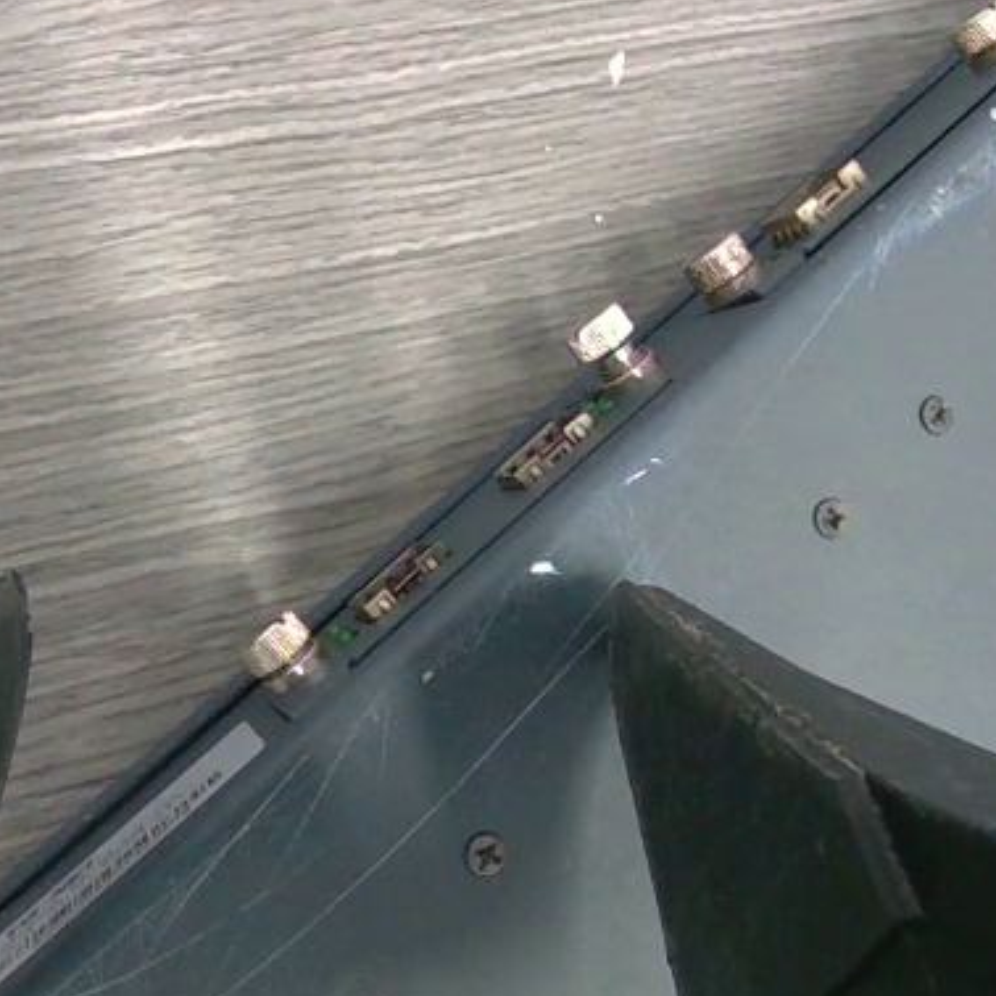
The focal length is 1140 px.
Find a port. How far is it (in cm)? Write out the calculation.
Position in the image: (422, 557)
Edge pixels: (357, 618), (439, 544)
Span in pixels = sqrt((439 - 357)**2 + (618 - 544)**2) = 110 px
Physical span ~ 1.7 cm
Depth = focal length * physical span / span in pixels = 1140 * 1.7 / 110 = 17.6 cm
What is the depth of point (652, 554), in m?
0.16
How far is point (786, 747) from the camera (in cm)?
9.2
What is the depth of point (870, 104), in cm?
21.6
